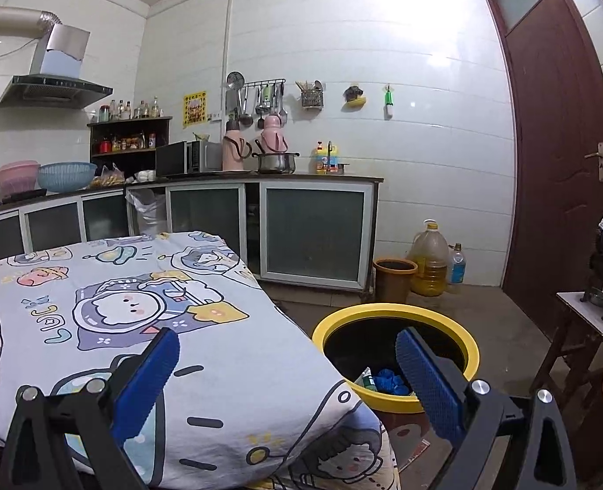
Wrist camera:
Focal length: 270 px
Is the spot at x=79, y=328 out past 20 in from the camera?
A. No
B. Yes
A.
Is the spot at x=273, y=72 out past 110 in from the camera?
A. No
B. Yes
A.
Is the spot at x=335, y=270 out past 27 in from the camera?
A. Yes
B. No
A.
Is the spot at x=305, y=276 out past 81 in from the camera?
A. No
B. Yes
A.
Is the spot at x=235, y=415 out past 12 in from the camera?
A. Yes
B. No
B.
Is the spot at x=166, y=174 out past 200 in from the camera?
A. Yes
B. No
B.
